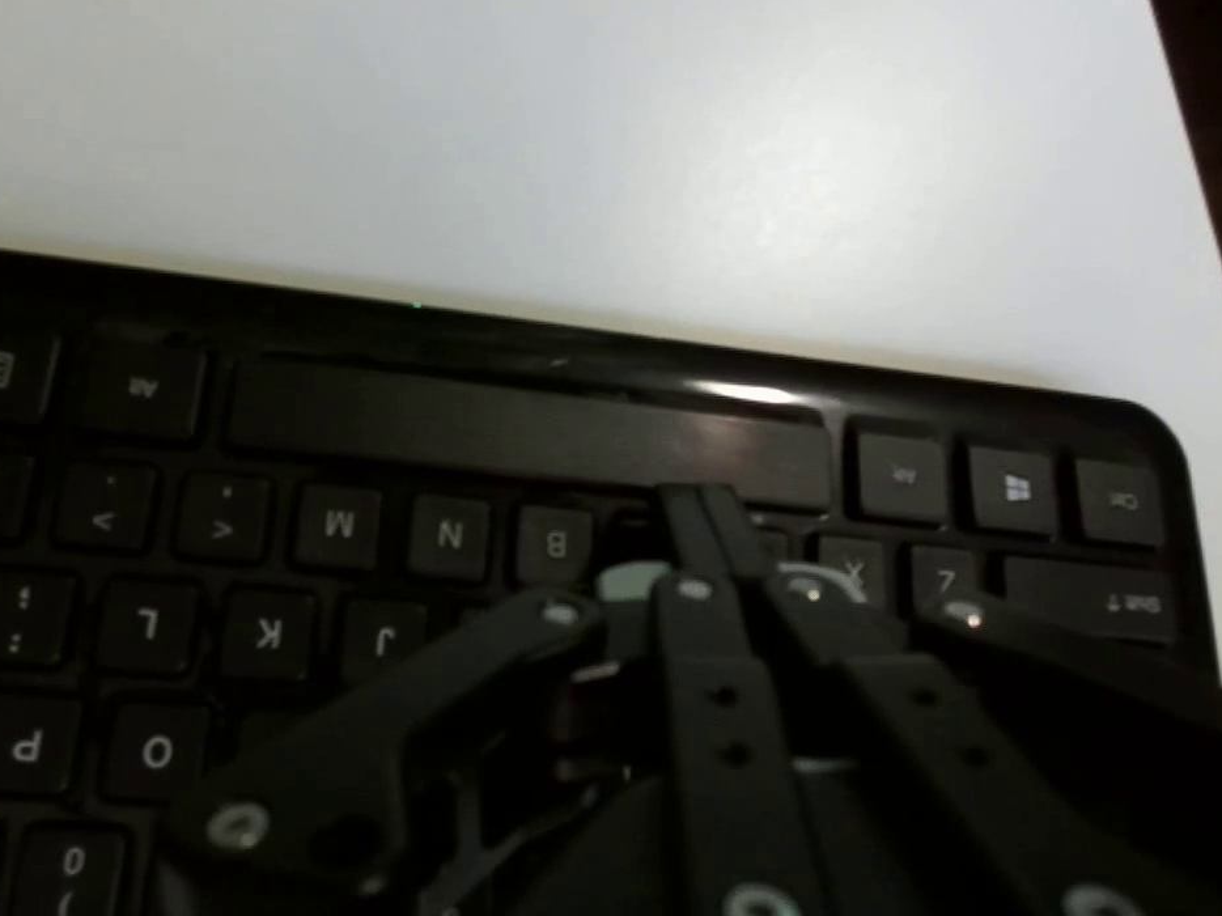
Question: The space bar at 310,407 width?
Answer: about 1.6cm

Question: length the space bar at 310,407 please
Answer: about 11.0cm

